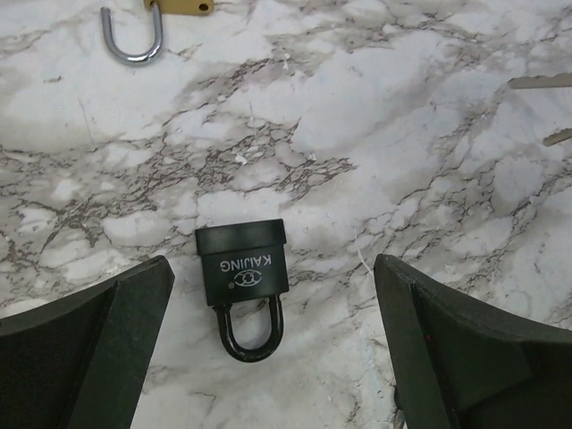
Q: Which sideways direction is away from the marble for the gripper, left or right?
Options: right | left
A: left
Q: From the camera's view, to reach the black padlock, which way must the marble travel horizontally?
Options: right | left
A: left
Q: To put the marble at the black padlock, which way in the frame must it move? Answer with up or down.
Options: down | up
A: down
